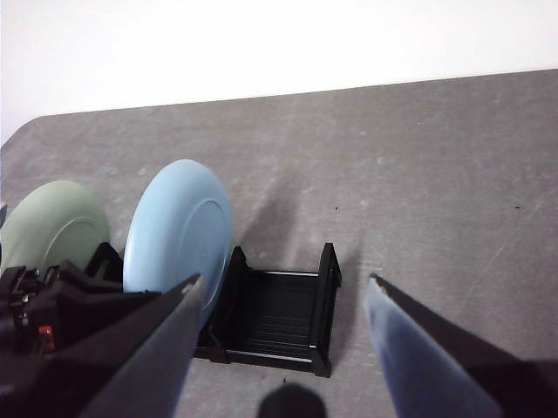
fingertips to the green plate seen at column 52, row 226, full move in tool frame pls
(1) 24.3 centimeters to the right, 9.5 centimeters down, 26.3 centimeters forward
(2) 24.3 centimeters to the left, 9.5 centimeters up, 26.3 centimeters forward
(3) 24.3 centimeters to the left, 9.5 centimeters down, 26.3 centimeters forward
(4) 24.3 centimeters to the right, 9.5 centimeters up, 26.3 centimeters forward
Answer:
(3) 24.3 centimeters to the left, 9.5 centimeters down, 26.3 centimeters forward
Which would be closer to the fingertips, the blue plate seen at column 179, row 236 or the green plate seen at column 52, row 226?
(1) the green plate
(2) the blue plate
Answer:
(2) the blue plate
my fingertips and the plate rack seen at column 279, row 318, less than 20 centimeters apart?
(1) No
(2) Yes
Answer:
(1) No
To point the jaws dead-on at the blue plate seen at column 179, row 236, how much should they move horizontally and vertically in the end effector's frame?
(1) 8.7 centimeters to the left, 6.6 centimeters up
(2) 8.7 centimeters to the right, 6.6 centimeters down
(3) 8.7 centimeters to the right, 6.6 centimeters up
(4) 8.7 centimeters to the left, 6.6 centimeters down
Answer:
(4) 8.7 centimeters to the left, 6.6 centimeters down
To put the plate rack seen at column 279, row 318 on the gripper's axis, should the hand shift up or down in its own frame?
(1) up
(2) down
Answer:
(2) down
